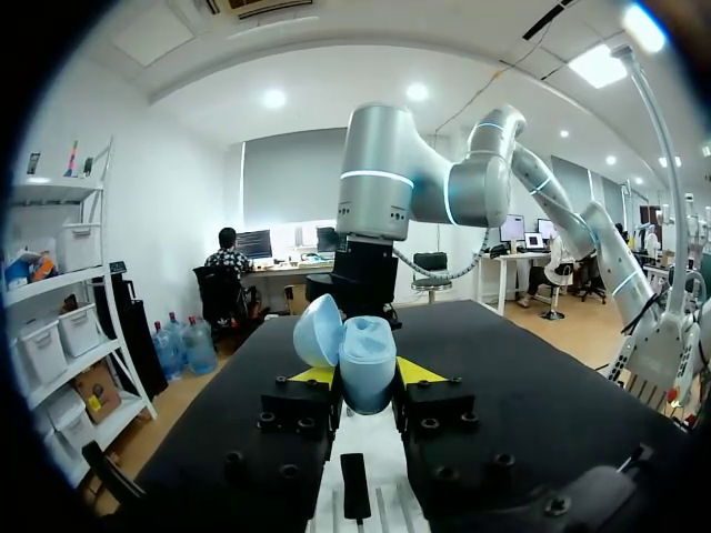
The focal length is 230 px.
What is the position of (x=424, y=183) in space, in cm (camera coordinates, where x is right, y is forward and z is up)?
(7.8, 29.4, 11.8)

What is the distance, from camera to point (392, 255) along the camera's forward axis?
12.91 inches

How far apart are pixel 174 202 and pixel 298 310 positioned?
1.811 metres

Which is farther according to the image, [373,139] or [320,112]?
[320,112]

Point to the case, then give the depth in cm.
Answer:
(367, 361), 9.2 cm

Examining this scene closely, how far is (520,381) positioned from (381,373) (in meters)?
0.331

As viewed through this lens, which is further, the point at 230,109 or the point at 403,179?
the point at 230,109

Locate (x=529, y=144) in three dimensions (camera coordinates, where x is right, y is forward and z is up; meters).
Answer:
(2.606, 2.673, 2.027)

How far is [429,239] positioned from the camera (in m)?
2.894

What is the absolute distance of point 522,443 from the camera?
0.545 feet

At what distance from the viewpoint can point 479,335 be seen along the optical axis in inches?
18.53

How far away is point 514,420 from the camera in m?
0.208

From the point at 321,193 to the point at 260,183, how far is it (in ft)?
2.819

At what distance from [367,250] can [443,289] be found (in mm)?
1685

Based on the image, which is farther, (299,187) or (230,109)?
(299,187)

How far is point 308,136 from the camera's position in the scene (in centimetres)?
267.6

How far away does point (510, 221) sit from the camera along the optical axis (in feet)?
8.161

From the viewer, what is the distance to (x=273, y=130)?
8.183 feet
